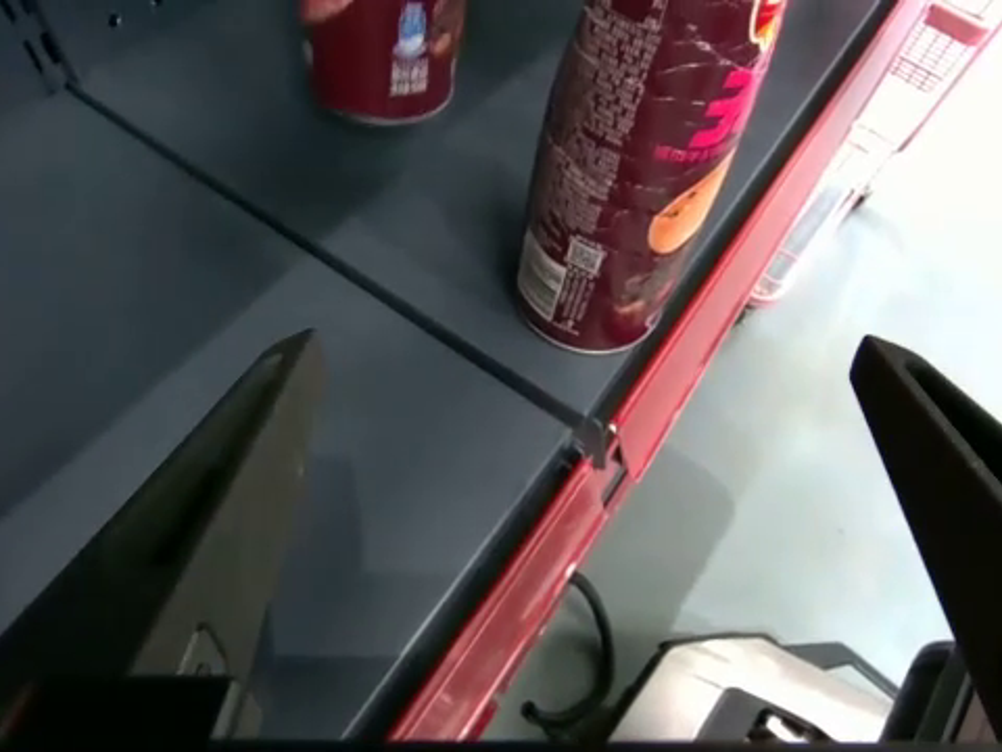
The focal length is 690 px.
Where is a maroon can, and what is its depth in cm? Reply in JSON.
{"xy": [660, 74], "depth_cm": 17.8}
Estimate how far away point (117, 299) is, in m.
0.269
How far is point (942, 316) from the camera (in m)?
1.578
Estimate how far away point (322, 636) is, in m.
0.220
